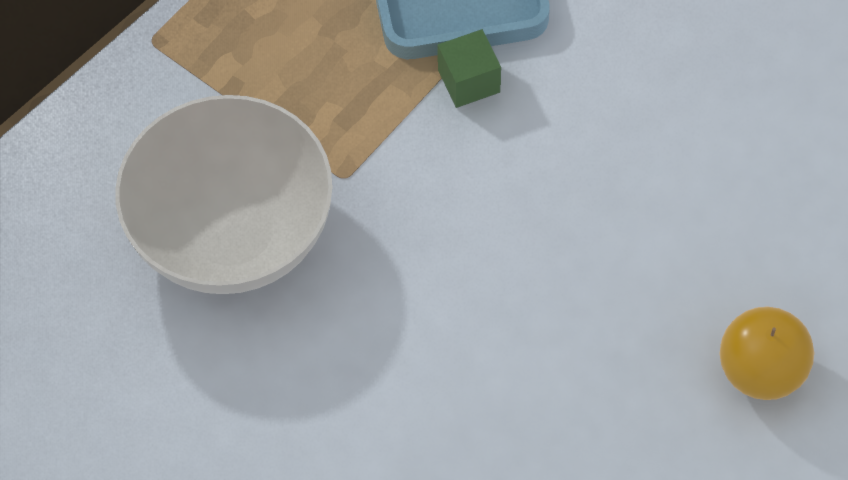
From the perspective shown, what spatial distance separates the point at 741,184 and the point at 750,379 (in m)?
0.19

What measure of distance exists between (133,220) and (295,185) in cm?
12.7

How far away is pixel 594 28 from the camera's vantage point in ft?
5.81

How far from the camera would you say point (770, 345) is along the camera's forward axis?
1.57 metres

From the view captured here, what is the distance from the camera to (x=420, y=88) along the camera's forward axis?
5.725 feet

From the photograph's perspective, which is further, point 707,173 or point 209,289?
point 707,173

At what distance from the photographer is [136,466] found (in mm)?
1602

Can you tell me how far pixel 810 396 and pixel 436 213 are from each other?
1.033 ft

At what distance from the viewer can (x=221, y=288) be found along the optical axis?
1600 mm

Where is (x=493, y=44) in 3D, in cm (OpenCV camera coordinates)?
(5.5, -15.6, 176.0)

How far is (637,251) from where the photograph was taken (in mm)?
1677

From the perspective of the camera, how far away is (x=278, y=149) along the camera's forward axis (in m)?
1.69

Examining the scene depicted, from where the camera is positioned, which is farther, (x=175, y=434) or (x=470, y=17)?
(x=470, y=17)

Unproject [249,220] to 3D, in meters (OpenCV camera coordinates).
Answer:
(-0.134, -0.015, 1.689)

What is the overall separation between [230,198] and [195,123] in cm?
6.5

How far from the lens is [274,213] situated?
1691 mm

